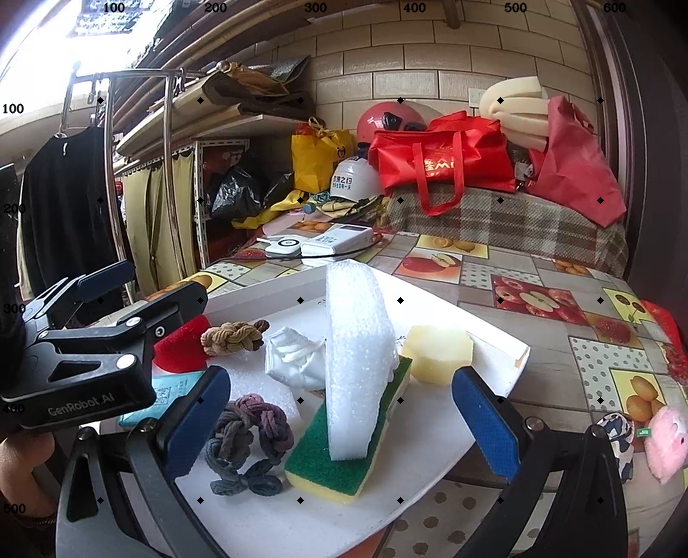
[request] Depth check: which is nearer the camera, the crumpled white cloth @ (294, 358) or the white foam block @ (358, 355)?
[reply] I'd say the white foam block.
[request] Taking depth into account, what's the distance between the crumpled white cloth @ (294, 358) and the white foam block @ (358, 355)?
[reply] It's about 0.087 meters.
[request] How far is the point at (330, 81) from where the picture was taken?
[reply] Somewhere near 0.904 meters.
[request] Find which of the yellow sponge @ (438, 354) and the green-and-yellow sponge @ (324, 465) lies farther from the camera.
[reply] The yellow sponge is the more distant one.
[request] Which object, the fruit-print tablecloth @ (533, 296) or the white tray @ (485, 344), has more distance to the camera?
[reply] I'd go with the fruit-print tablecloth.
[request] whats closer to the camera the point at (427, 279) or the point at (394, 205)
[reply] Should be the point at (427, 279).
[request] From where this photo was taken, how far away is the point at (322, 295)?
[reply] Close to 0.335 meters.
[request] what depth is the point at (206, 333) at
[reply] It's 0.189 meters away.
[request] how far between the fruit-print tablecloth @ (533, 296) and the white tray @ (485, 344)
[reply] I get 0.212 meters.
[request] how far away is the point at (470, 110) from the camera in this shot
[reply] Approximately 0.730 meters.
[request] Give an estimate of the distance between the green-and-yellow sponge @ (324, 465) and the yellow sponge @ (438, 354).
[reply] Estimated: 0.126 meters.
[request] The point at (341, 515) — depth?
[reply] 0.108 meters, roughly.
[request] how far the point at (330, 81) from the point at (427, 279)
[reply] I get 1.064 meters.
